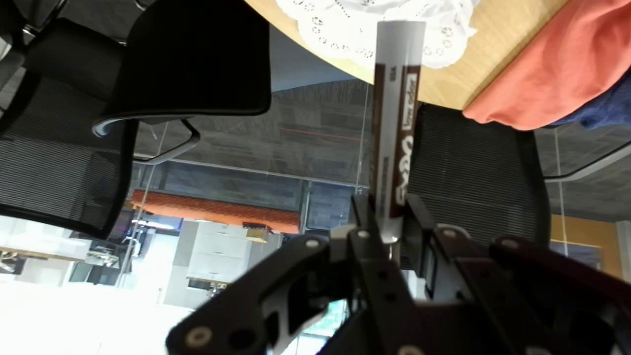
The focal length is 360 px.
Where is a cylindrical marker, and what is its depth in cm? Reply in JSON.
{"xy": [400, 33], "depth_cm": 13.2}
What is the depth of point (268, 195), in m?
4.208
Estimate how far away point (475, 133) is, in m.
1.024
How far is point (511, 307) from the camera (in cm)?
8.4
